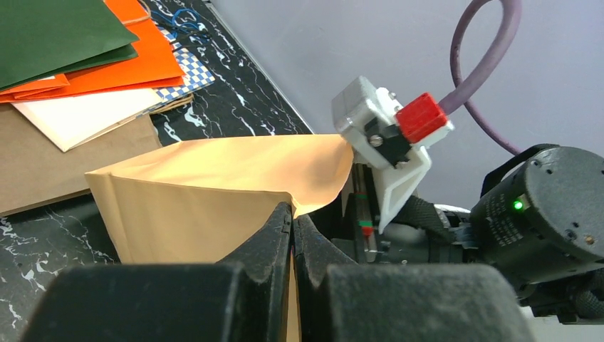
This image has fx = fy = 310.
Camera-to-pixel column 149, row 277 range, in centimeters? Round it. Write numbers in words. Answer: Three centimetres.
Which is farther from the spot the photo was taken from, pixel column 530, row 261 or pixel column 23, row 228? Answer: Pixel column 23, row 228.
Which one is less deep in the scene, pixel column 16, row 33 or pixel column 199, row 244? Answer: Pixel column 199, row 244.
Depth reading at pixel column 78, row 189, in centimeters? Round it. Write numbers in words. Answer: Thirty-five centimetres.
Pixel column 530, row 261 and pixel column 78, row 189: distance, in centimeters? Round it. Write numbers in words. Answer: Forty-one centimetres.
